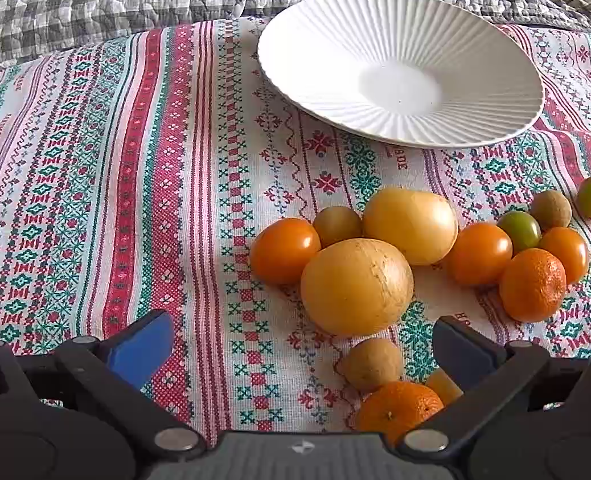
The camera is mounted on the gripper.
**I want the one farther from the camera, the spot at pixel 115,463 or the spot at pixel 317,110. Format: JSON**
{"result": "spot at pixel 317,110"}

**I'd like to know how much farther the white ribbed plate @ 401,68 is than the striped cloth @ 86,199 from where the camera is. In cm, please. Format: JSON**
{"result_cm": 7.1}

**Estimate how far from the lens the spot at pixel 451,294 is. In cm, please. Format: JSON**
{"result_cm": 21.5}

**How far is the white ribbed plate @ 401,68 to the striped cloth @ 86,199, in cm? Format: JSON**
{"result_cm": 25.9}

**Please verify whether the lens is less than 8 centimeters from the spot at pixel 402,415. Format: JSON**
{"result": false}

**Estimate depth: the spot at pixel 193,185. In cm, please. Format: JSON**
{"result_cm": 24.6}

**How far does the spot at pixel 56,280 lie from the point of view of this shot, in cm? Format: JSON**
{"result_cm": 21.6}

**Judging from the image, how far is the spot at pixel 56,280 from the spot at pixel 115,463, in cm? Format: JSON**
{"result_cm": 19.6}

